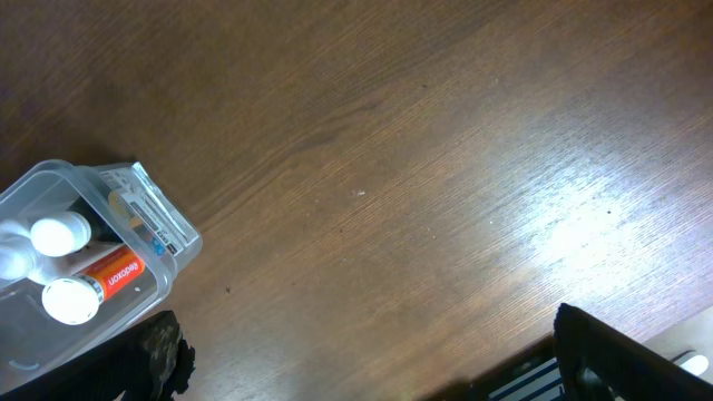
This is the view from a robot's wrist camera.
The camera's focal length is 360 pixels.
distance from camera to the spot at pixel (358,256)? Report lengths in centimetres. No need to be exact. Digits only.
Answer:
38
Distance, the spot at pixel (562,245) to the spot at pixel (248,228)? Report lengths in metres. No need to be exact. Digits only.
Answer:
0.32
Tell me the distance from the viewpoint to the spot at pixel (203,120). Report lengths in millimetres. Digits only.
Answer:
346
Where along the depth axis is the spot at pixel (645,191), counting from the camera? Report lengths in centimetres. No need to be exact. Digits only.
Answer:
35
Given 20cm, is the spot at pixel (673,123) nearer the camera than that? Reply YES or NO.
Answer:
NO
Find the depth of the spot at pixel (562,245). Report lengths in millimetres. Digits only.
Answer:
370
